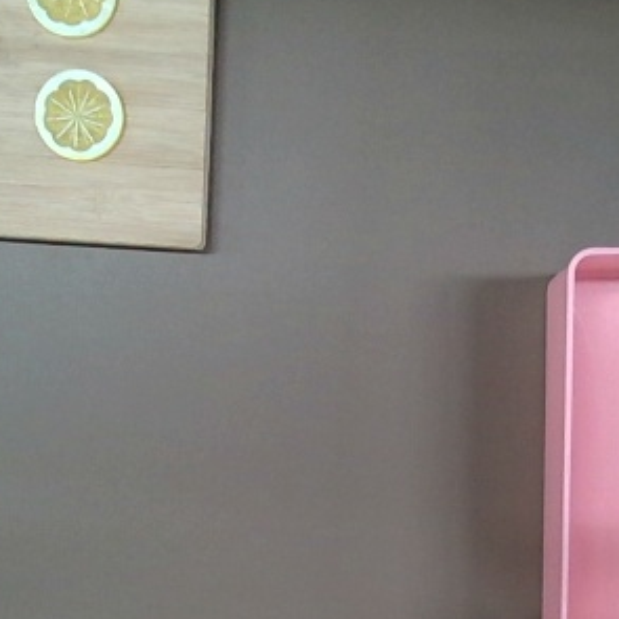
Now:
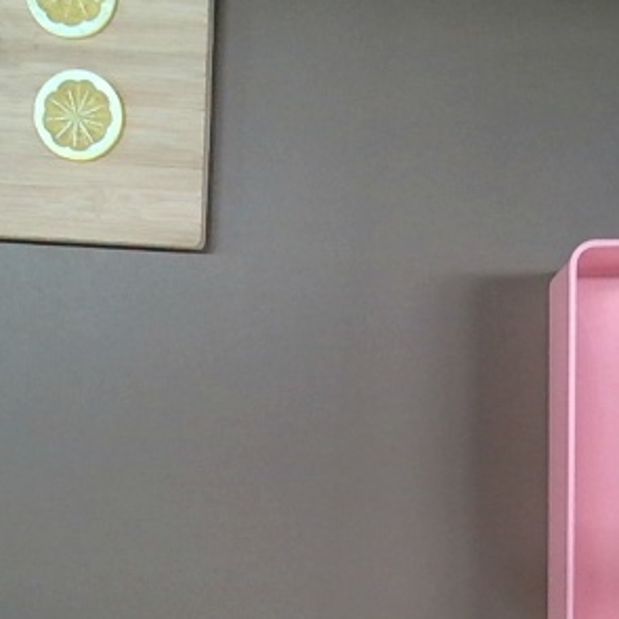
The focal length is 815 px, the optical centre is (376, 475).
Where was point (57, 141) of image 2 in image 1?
[58, 141]
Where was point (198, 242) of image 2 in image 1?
[198, 243]
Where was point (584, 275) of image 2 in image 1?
[581, 281]
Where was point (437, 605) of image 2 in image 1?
[433, 602]
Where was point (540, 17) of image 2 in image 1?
[540, 21]
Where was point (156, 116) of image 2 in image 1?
[156, 116]
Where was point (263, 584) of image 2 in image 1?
[262, 581]
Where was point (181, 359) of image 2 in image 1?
[181, 359]
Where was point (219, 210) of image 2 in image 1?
[219, 211]
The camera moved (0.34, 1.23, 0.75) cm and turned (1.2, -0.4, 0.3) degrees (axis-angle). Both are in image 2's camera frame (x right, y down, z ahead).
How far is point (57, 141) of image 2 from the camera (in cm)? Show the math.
In image 1: (58, 141)
Lens distortion: small
Without the rotation = (58, 141) rotated by (-1.2, 0.4, -0.3) degrees = (65, 163)
Parallax in y = 163 - 141 = 22 px
Pixels from centre = 163 - 475 = -312 px
Depth = (focal length * move down - pixels from centre * move ahead) / parallax = (815 * 1.23 - (-312) * 0.75) / 22 = (1002.45 - (-234)) / 22 = 1236.45 / 22 = 56.2 cm
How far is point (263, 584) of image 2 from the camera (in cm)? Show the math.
In image 1: (262, 581)
Lens distortion: small
Without the rotation = (262, 581) rotated by (-1.2, 0.4, -0.3) degrees = (268, 599)
Parallax in y = 599 - 584 = 15 px
Pixels from centre = 599 - 475 = 124 px
Depth = (focal length * move down - pixels from centre * move ahead) / parallax = (815 * 1.23 - 124 * 0.75) / 15 = (1002.45 - 93) / 15 = 909.45 / 15 = 60.6 cm
